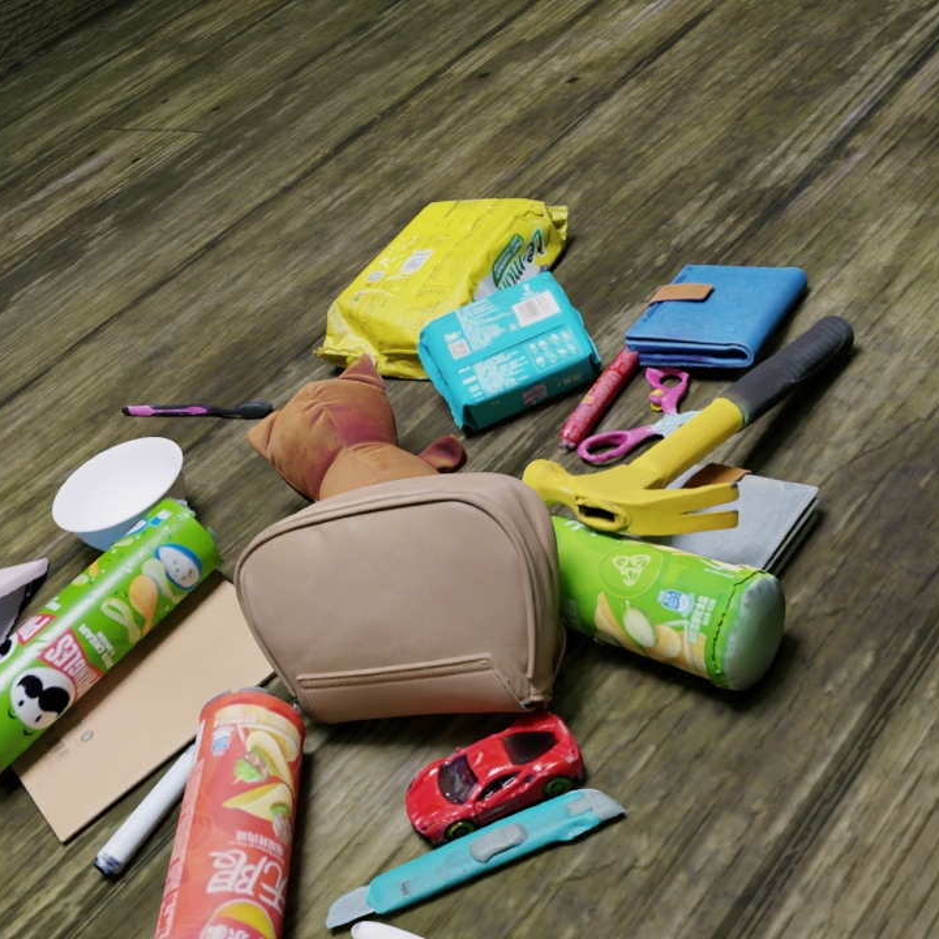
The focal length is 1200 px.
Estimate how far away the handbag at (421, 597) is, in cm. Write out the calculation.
Edge pixels: (237, 593), (559, 593)
Actual span ≈ 20.0 cm
Span in pixels = 559 - 237 = 322 px
Distance = focal length × actual span / span in pixels = 1200 × 20.0 / 322 = 74.5 cm
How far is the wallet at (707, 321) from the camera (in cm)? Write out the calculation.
Edge pixels: (624, 343), (806, 276)
Actual span ≈ 15.5 cm
Span in pixels = √((806 - 624)² + (343 - 276)²) = 194 px
Distance = focal length × actual span / span in pixels = 1200 × 15.5 / 194 = 95.9 cm
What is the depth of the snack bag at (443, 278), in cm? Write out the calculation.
Edge pixels: (341, 366), (530, 199)
Actual span ≈ 23.8 cm
Span in pixels = √((530 - 341)² + (366 - 199)²) = 252 px
Distance = focal length × actual span / span in pixels = 1200 × 23.8 / 252 = 113.3 cm
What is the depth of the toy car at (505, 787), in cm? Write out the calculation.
Edge pixels: (407, 816), (577, 743)
Actual span ≈ 10.7 cm
Span in pixels = √((577 - 407)² + (816 - 743)²) = 185 px
Distance = focal length × actual span / span in pixels = 1200 × 10.7 / 185 = 69.4 cm
